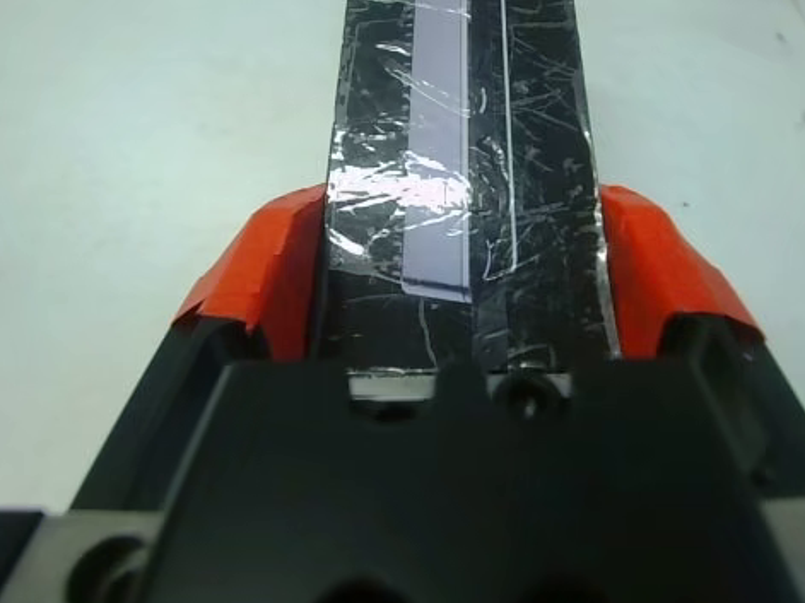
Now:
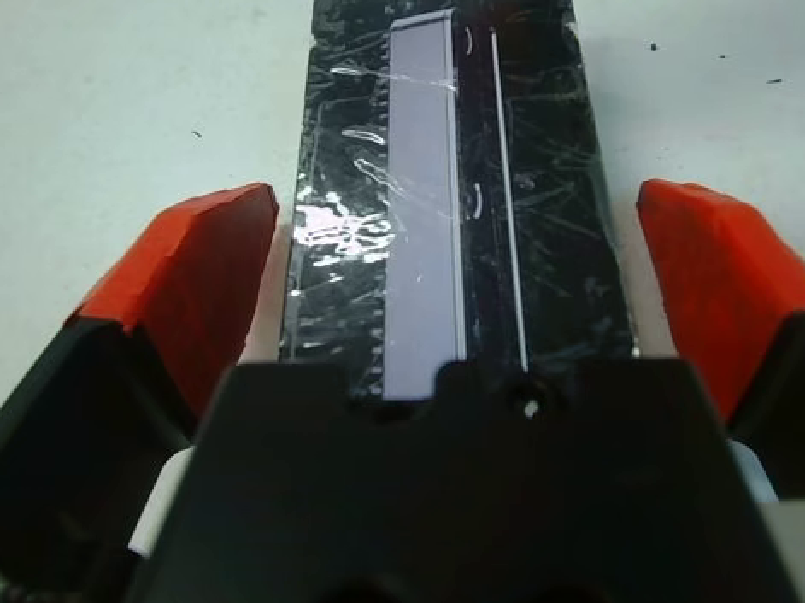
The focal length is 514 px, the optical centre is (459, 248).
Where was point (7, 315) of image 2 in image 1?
out of view
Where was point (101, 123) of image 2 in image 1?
out of view
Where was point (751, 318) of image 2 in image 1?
on the gripper
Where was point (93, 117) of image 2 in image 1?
out of view
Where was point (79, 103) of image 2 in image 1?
out of view
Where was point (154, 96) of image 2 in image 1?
out of view
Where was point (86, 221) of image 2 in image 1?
out of view
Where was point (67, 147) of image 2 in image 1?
out of view
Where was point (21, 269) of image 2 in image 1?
out of view
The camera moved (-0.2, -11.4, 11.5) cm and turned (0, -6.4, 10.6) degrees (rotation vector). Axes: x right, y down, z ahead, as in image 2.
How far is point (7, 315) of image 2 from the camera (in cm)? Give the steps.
Match in image 1: out of view, so can't triangulate
Estimated depth: about 11.1 cm
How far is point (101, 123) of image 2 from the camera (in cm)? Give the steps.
Match in image 1: out of view, so can't triangulate
Estimated depth: about 13.3 cm
